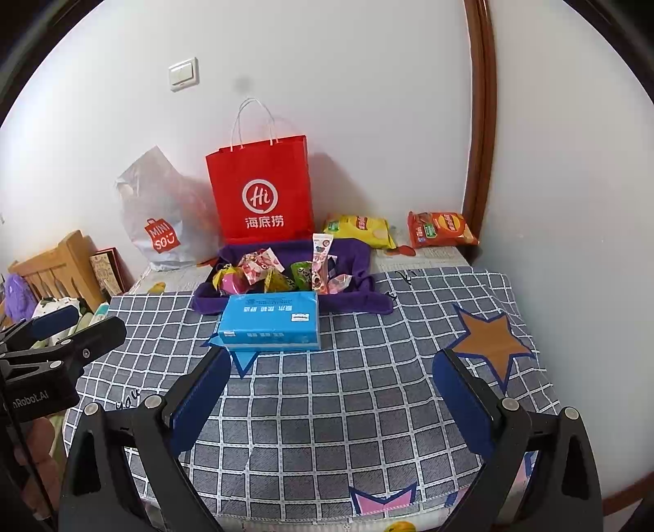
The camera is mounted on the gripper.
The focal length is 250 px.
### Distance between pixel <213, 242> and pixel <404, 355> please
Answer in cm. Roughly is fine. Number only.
53

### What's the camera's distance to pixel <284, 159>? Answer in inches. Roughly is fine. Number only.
19

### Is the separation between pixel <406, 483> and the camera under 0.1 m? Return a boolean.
False

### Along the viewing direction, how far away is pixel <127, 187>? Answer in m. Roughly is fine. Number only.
0.40

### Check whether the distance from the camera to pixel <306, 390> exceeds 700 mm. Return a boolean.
False

